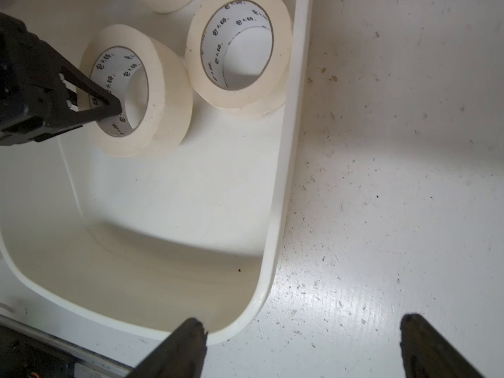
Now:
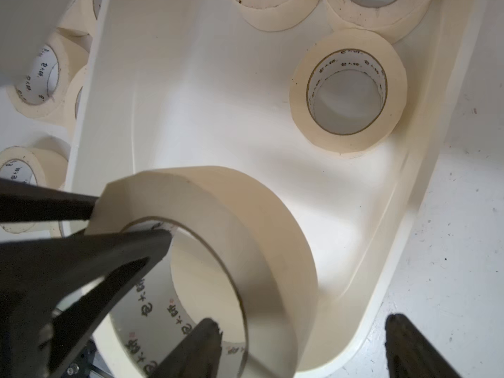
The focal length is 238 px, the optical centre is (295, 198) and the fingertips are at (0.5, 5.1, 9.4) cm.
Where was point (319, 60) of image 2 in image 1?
[207, 20]
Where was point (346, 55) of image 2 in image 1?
[232, 9]
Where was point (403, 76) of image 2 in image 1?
[286, 14]
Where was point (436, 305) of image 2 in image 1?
[377, 247]
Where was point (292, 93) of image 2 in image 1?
[189, 62]
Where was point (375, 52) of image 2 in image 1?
out of view
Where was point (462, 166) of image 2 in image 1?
[375, 96]
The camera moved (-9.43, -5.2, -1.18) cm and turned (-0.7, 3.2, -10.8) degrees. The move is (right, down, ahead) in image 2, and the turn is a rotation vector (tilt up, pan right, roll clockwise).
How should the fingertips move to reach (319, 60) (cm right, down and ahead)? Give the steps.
Match in image 1: (207, 20)
Lens distortion: small
With the camera's turn undone = (207, 20) rotated by (0.7, -3.2, 10.8) degrees = (227, -3)
Parallax in x = 227 - 319 = -92 px
Pixels from centre = 227 - 295 = -68 px
Depth = (focal length * move right - pixels from centre * move ahead) / parallax = (238 * (-9.43) - (-68) * (-1.18)) / (-92) = (-2244.34 - 80.24) / (-92) = -2324.58 / (-92) = 25.3 cm
Right of the camera: about 2.5 cm
Down from the camera: about -13.7 cm
Offset = (right, down, depth) - fingertips = (2.5, -13.7, 25.3) - (0.5, 5.1, 9.4) = (2.0, -18.8, 15.9) cm
Would closing now pinch that exact spot? no
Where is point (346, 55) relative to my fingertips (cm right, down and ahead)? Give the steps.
Match in image 1: (232, 9)
Lens distortion: small
With the camera's turn undone = (232, 9) rotated by (0.7, -3.2, 10.8) degrees = (255, -8)
Parallax in x = 255 - 346 = -91 px
Pixels from centre = 255 - 295 = -40 px
Depth = (focal length * move right - pixels from centre * move ahead) / parallax = (238 * (-9.43) - (-40) * (-1.18)) / (-91) = (-2244.34 - 47.2) / (-91) = -2291.54 / (-91) = 25.2 cm
Right of the camera: about 5.3 cm
Down from the camera: about -14.2 cm
Offset = (right, down, depth) - fingertips = (5.3, -14.2, 25.2) - (0.5, 5.1, 9.4) = (4.8, -19.3, 15.8) cm
Would closing now pinch that exact spot? no
